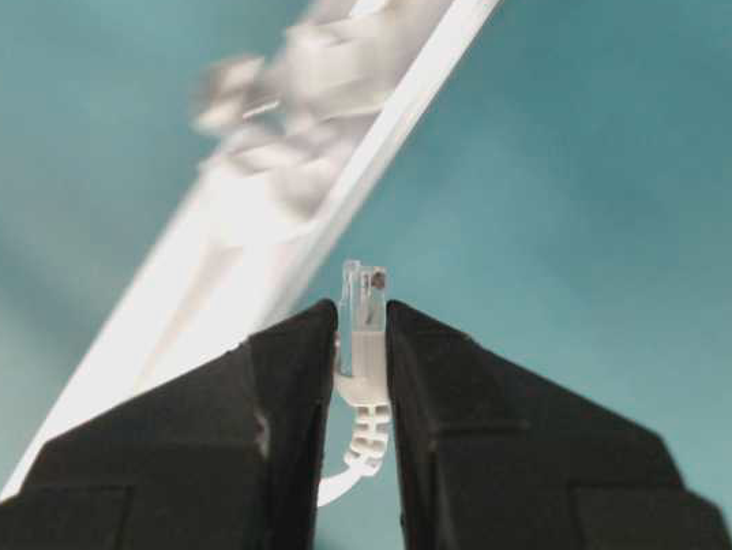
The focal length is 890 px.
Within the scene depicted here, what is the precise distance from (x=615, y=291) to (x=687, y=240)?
0.070 ft

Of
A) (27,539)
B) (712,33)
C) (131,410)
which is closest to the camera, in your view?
(27,539)

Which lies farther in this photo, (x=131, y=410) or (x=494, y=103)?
(x=494, y=103)

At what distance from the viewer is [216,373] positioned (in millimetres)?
104

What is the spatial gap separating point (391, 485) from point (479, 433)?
0.15 metres

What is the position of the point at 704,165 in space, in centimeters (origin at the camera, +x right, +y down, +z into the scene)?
(8.3, -2.7, 21.8)

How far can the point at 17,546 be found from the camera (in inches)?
2.68

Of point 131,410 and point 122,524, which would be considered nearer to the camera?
point 122,524

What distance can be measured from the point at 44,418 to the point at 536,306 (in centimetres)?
13.7

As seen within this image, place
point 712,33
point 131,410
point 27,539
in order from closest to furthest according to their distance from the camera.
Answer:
point 27,539, point 131,410, point 712,33

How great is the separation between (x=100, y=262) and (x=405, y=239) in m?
0.08

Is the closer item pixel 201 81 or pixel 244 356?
pixel 244 356

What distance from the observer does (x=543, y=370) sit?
0.23 m

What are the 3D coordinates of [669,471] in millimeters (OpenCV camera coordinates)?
(27, 18, 80)

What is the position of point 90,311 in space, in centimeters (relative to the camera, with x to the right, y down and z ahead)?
(-7.5, 1.0, 24.1)

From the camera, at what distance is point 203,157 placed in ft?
0.77

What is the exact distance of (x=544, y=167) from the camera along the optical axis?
0.22 m

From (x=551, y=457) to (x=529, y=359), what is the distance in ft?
0.49

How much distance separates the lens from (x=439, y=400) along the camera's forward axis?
0.10 meters

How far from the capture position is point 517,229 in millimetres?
226

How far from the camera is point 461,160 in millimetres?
227

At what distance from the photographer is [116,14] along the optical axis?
23.9cm
